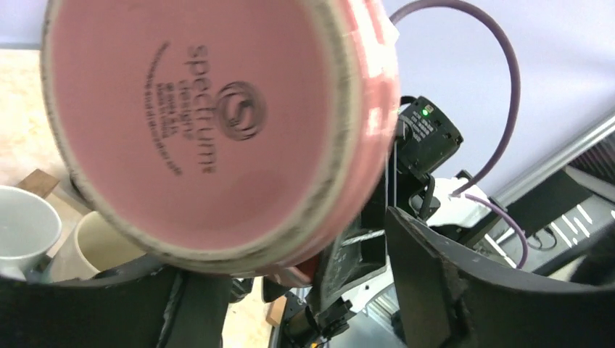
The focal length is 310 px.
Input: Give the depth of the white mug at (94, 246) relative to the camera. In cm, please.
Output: 34.1 cm
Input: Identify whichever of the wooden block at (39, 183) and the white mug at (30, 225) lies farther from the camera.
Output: the wooden block
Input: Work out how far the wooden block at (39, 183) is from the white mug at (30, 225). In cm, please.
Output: 10.8 cm
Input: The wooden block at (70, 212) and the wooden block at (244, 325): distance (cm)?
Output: 32.9 cm
